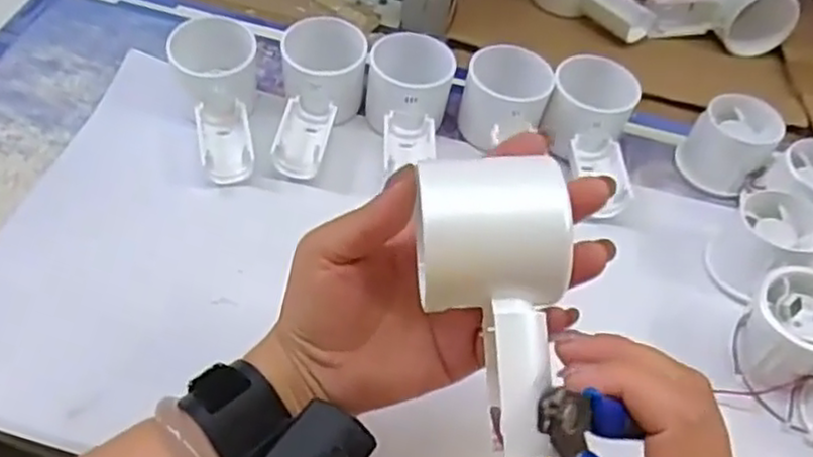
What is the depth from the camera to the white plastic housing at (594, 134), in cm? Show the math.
Opposite edges: (606, 58), (592, 217)
True span parallel to the image plane ≈ 11.3 cm
Span in the image = √((606 − 592)² + (217 − 58)²) = 160 px
Focal length ≈ 710 px
Distance from the camera = focal length × true span ÷ span in the image = 710 × 11.3 ÷ 160 = 50.1 cm
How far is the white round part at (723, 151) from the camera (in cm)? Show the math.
Opposite edges: (761, 99), (697, 188)
True span parallel to the image plane ≈ 7.8 cm
Span in the image = √((761 − 697)² + (188 − 99)²) = 110 px
Distance from the camera = focal length × true span ÷ span in the image = 710 × 7.8 ÷ 110 = 50.3 cm
